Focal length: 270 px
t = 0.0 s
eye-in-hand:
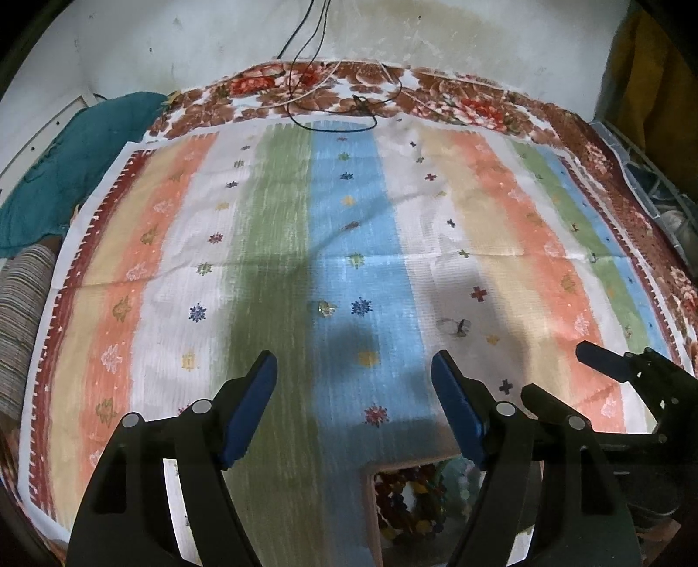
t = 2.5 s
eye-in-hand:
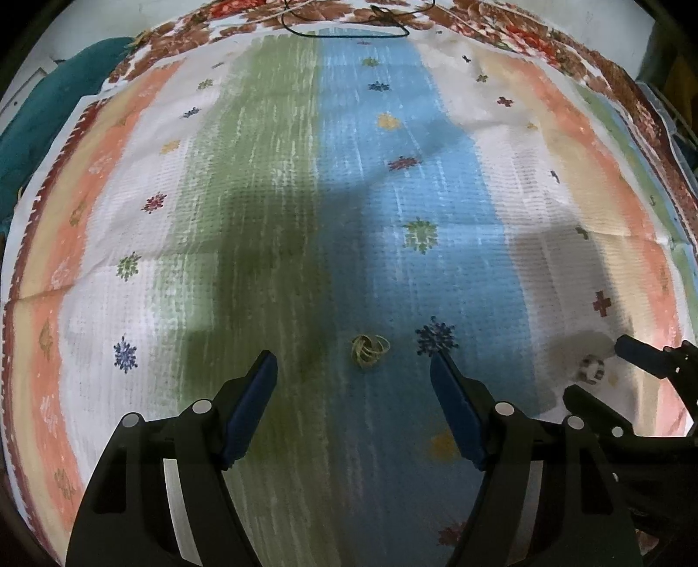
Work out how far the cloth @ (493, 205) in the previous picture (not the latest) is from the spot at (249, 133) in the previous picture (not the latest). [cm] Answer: ~51.1 centimeters
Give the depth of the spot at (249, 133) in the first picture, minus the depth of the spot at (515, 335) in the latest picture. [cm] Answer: 35.0 centimeters
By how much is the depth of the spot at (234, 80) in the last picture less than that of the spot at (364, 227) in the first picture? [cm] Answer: 14.0 centimeters
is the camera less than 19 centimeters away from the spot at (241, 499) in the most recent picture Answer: yes
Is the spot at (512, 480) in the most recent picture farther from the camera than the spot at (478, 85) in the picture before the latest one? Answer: no
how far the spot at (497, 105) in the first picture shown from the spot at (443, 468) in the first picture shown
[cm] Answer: ~94.3 centimeters
